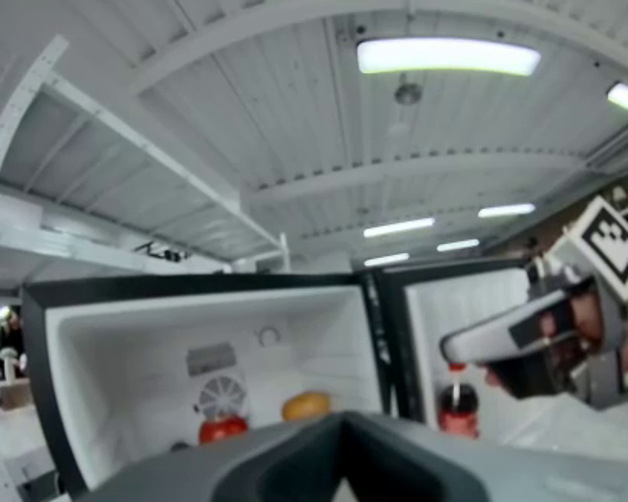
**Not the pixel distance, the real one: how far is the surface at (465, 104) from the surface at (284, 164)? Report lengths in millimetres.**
About 1910 mm, straight-line.

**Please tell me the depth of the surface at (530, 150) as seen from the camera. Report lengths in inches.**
It's about 92.2 in away.

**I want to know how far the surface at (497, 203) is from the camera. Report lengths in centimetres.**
It's about 384.9 cm away.

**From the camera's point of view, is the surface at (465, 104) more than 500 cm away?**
No.

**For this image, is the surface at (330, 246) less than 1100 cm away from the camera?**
Yes.

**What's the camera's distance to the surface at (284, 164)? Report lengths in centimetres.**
It's about 255.4 cm away.

